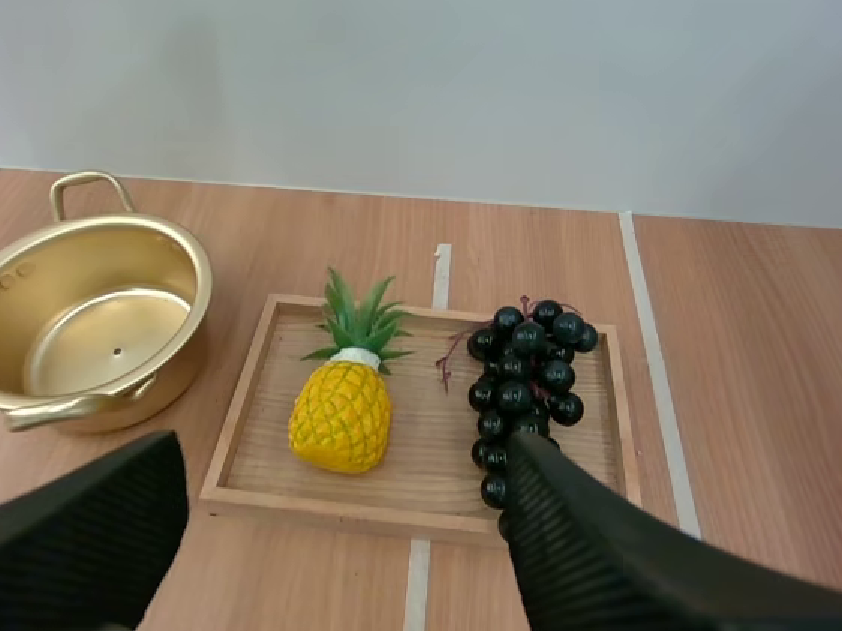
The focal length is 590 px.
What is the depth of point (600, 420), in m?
0.397
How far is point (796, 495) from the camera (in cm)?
37.3
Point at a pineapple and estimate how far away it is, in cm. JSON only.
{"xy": [339, 424], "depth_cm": 33.2}
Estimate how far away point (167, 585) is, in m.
0.336
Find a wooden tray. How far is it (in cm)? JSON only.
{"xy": [423, 492], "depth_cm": 36.5}
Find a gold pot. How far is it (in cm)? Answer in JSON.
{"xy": [75, 330], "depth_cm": 43.9}
